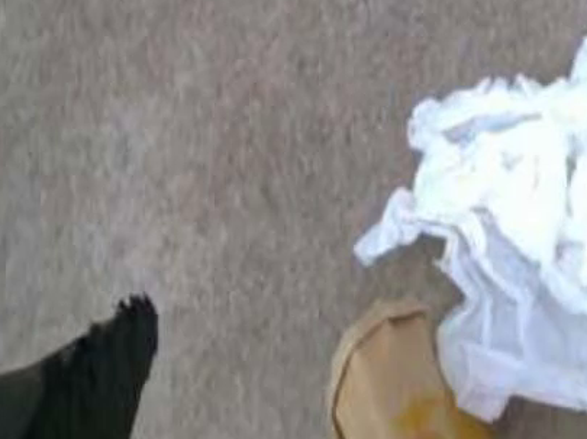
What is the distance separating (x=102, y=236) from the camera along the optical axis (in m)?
0.36

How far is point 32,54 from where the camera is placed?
393 mm

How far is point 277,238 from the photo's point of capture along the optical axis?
1.018ft

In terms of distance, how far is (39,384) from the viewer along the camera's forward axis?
3.89 inches

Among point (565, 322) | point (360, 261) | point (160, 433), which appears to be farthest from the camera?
point (160, 433)

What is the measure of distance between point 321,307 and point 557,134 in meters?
0.11

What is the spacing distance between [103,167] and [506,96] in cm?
20.3

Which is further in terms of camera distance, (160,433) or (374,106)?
(160,433)

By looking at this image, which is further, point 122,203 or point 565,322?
point 122,203

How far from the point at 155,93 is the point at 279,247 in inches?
3.45

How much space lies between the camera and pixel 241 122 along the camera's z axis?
323mm

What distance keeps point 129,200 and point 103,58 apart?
5.5 centimetres

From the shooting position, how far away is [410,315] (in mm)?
226

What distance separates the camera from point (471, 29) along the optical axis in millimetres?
272

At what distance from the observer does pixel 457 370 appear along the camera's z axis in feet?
0.74

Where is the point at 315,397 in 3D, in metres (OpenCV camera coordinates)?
(0.010, 0.056, 0.295)

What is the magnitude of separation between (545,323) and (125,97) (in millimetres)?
221

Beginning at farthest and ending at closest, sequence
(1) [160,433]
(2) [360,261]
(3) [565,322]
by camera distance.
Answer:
(1) [160,433] > (2) [360,261] > (3) [565,322]

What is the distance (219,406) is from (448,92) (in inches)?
5.68

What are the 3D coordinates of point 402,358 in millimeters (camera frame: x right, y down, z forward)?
(34, 32, 212)

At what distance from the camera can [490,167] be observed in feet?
0.80

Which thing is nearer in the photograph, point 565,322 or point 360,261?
point 565,322

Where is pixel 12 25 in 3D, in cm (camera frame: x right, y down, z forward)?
(-14.4, -7.4, 40.1)
